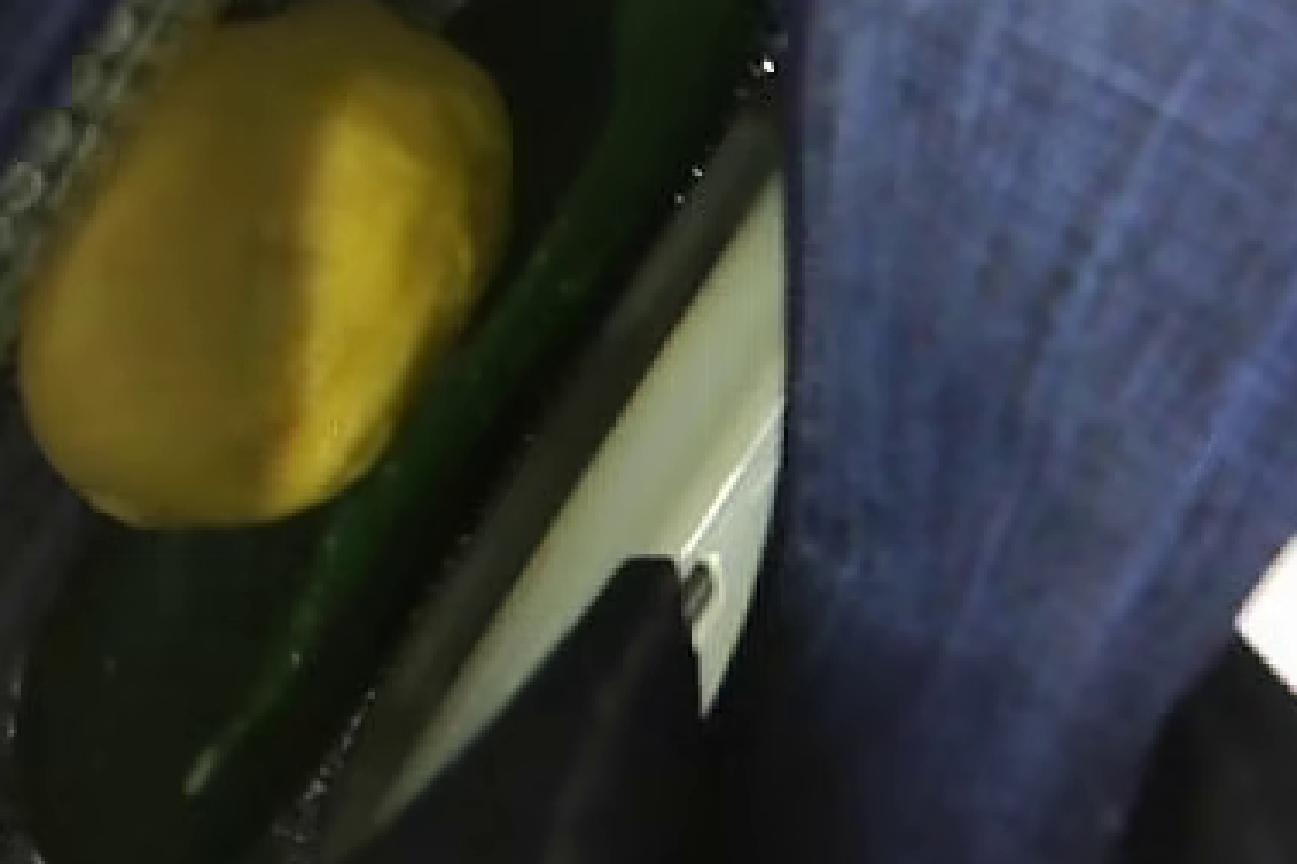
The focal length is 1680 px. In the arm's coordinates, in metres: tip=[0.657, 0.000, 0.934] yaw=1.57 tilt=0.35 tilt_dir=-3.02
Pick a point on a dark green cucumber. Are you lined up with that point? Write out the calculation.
Dark green cucumber: at (204, 659)
Where the gripper would land: (889, 674)
Gap right in the image ~ -0.083 m
Gap up in the image ~ -0.020 m
Image right, in the arm's axes = (cos(yaw), sin(yaw)) = (cos(1.57), sin(1.57)) = (0.001, 1.000)
Image up, in the arm's axes = (-sin(yaw), cos(yaw)) = (-1.000, 0.001)
Move = gap right * image right + gap up * image up = -0.083 * (0.001, 1.000) + (-0.020) * (-1.000, 0.001) = (0.020, -0.083) m
Target = tip + move = (0.657, 0.000) + (0.020, -0.083) = (0.677, -0.083) m
Length of the move = sqrt(0.020**2 + (-0.083)**2) = 0.085 m
Lined up (within 0.02 m)? 0.085 >= 0.02, so no
